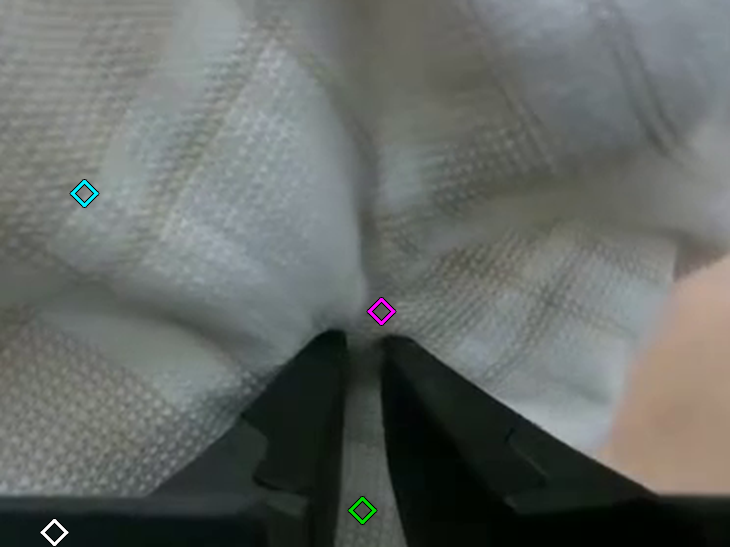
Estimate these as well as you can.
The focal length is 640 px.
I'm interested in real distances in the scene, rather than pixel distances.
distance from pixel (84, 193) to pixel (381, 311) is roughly 0.06 metres
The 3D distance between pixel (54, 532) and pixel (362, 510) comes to 0.08 metres.
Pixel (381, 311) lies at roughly 0.12 metres from the camera.
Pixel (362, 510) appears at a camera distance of 0.11 metres.
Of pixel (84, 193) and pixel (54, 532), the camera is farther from pixel (84, 193).
